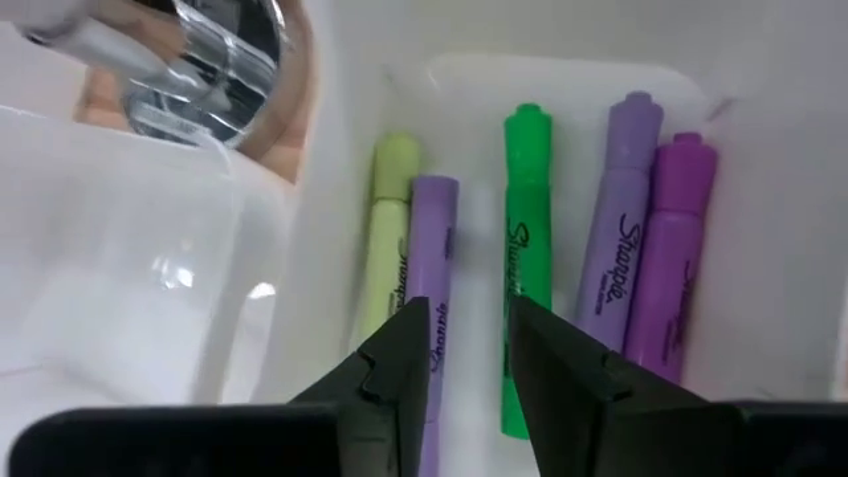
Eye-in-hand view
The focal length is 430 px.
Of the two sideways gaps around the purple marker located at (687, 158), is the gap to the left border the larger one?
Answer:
Yes.
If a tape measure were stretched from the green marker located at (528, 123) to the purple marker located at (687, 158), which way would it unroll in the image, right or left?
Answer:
Right.
